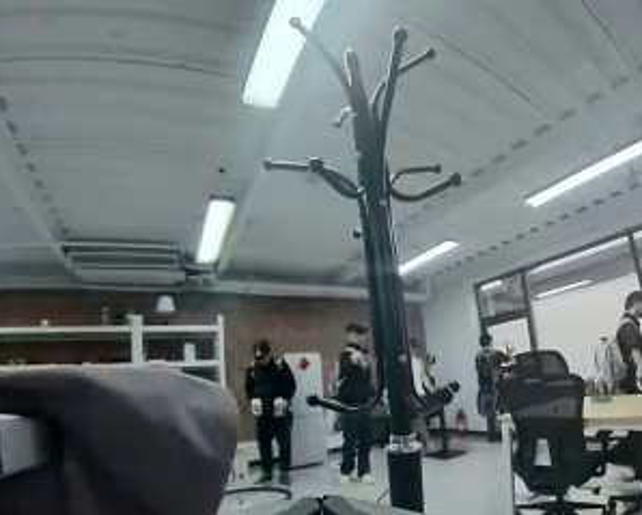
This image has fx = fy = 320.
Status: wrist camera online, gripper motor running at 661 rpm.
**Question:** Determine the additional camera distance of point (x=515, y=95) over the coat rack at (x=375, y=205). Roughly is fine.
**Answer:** 1.2 m more distance.

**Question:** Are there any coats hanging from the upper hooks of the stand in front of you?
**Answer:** No, the upper hooks are empty.

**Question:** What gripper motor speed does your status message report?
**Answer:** The gripper motor speed is reported as 661 rpm.

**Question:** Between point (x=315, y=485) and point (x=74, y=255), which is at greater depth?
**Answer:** Point (x=74, y=255) is further.

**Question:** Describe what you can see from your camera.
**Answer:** A black coat rack stands in the foreground of a bright office-like room with several people in the background, white shelves on the left, and a black office chair by a table on the right.

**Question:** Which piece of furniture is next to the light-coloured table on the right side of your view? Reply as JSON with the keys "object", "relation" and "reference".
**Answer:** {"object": "black office chair", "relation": "next to", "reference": "light-coloured table"}

